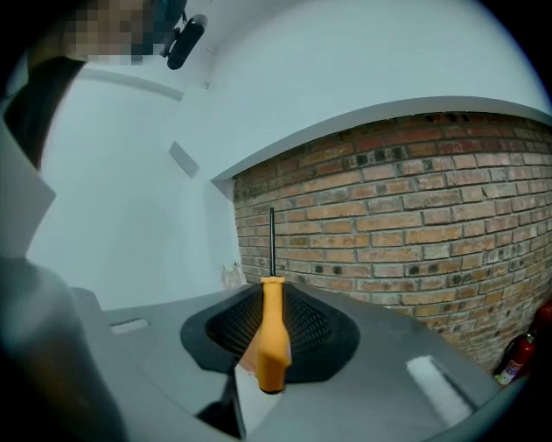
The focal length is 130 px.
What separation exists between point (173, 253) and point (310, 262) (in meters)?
0.682

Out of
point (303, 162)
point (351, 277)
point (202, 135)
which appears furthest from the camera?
point (202, 135)

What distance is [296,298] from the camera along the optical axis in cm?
8.5

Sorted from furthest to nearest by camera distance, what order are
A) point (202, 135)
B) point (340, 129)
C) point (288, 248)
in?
point (202, 135), point (288, 248), point (340, 129)

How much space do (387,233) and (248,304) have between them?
500 millimetres

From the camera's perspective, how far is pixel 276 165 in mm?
621

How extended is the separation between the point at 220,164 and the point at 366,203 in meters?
0.696

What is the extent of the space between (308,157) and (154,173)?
2.706 feet

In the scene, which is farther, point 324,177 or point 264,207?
point 264,207

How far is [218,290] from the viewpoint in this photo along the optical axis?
0.683 meters

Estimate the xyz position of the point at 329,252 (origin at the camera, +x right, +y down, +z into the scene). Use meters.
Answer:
(0.215, 0.127, 0.501)

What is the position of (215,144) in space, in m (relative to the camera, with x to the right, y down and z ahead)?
(-0.343, -0.433, 0.646)

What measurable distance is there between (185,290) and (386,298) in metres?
0.896

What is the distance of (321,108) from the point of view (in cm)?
32.8

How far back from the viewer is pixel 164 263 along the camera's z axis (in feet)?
1.724

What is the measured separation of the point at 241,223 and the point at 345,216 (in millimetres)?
573

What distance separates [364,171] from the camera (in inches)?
16.08

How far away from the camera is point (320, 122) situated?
34.0 centimetres

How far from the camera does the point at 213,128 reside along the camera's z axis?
0.665 metres

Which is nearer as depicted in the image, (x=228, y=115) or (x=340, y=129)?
(x=340, y=129)

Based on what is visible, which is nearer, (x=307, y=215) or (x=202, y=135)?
(x=307, y=215)

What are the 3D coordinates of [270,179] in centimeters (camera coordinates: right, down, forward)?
(-2.6, -20.8, 64.6)

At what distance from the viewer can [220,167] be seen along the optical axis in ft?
2.069
